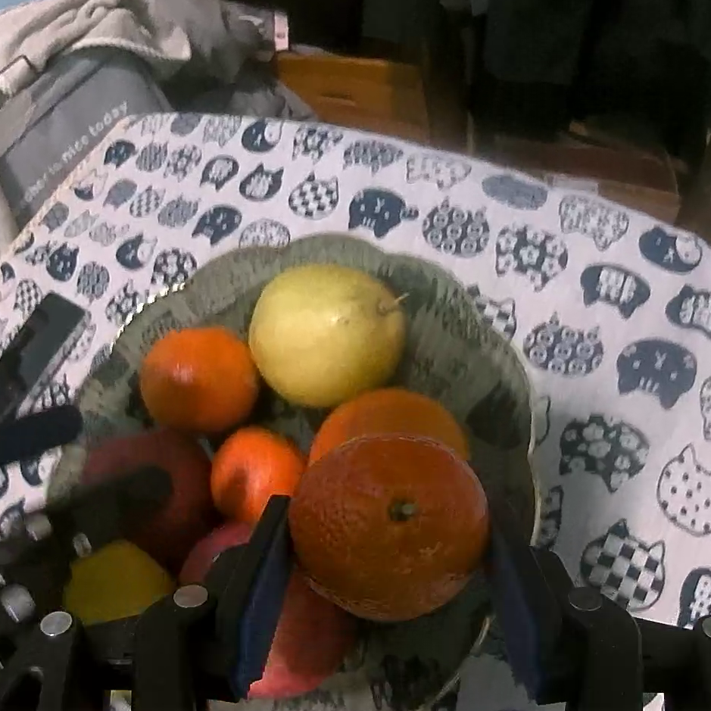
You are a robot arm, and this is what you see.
(1) Would you say the orange located at 388,519 is wider than 3 centimetres? True or false?
Solution: True.
(2) For this image, determine the depth of the bowl located at 459,363. (Unit: cm) Roughly is fine.
Solution: 24
(3) Determine whether the yellow-green fruit located at 328,332 or the orange located at 388,519 is closer to the camera.
Solution: orange
